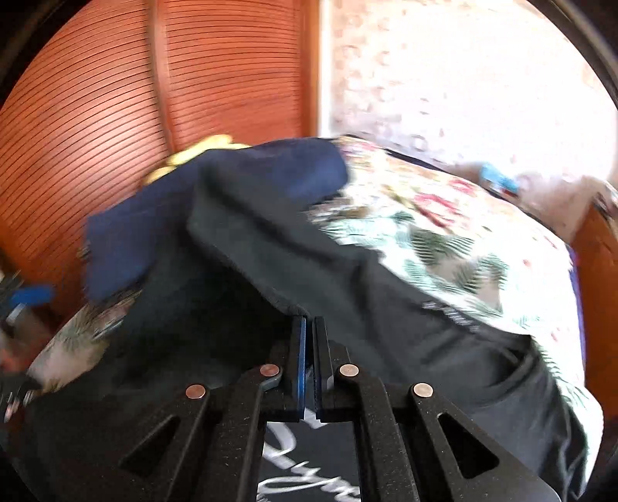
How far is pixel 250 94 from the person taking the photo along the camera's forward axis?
0.749m

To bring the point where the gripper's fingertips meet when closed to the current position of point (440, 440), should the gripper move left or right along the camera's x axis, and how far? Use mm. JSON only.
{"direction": "right", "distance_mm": 32}

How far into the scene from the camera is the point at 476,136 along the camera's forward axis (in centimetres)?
120.4

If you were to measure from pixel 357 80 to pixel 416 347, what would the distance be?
2.020 meters

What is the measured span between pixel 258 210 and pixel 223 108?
773mm

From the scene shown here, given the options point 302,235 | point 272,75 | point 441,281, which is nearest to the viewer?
point 302,235

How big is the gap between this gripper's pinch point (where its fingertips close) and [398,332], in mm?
89

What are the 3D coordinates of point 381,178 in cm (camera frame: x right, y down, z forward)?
(31.1, -36.2, 94.9)

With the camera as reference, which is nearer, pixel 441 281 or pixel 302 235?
pixel 302 235

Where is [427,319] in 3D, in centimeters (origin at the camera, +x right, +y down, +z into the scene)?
(10.2, 4.8, 18.5)

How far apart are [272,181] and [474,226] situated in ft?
2.772

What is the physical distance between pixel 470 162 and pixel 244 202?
1830mm

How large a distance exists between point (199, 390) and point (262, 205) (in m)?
0.161

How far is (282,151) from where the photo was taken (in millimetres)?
229

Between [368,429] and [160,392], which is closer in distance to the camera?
[368,429]

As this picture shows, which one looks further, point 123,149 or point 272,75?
point 272,75

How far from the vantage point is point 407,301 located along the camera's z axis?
198 mm

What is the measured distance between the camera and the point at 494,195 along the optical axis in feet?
2.991

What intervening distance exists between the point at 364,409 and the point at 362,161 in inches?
45.29

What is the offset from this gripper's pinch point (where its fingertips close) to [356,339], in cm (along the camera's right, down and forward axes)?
(3.5, 2.2, 4.5)

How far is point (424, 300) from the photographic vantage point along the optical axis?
7.84 inches

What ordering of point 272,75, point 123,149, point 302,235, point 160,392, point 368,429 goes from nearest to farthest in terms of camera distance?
point 368,429 → point 160,392 → point 302,235 → point 123,149 → point 272,75

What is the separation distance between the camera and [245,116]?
0.796 metres

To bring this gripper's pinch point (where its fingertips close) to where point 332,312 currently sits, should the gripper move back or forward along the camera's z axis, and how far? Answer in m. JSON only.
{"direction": "forward", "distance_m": 0.058}

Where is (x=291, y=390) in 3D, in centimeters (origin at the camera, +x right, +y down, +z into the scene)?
(-0.5, 4.0, 6.8)

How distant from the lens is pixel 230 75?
0.633 metres

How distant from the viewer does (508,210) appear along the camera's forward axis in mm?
825
